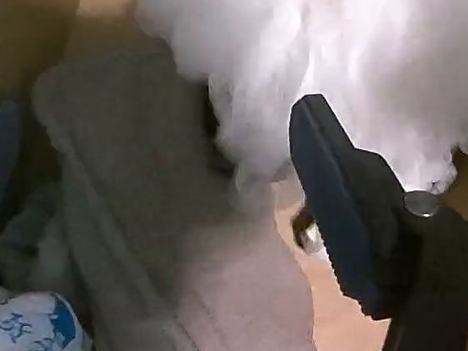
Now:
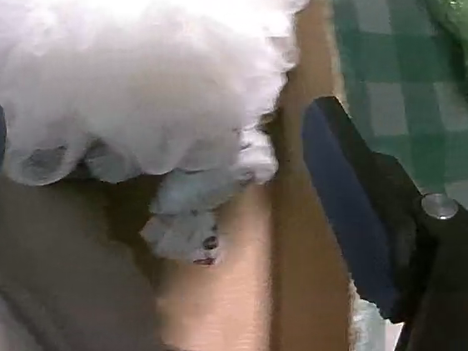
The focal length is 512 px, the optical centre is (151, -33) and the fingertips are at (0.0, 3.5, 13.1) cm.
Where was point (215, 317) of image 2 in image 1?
[345, 326]
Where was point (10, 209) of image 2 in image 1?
[177, 190]
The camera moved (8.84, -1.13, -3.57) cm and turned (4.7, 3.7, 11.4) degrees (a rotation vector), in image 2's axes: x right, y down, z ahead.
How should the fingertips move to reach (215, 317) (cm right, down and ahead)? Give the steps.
In image 1: (345, 326)
Lens distortion: too large to triangulate
Depth by eye ≈ 22.8 cm
Right of the camera ≈ 3.5 cm
Down from the camera ≈ 18.9 cm
Offset = (right, down, depth) − fingertips = (3.5, 18.9, 22.8) − (0.0, 3.5, 13.1) = (3.5, 15.4, 9.7) cm
Between the fingers? no
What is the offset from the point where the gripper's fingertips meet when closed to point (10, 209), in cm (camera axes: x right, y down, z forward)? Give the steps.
In image 1: (177, 190)
Lens distortion: too large to triangulate
Depth by eye ≈ 21.7 cm
Right of the camera ≈ -6.7 cm
Down from the camera ≈ 11.5 cm
Offset = (right, down, depth) − fingertips = (-6.7, 11.5, 21.7) − (0.0, 3.5, 13.1) = (-6.7, 8.0, 8.6) cm
Between the fingers? no
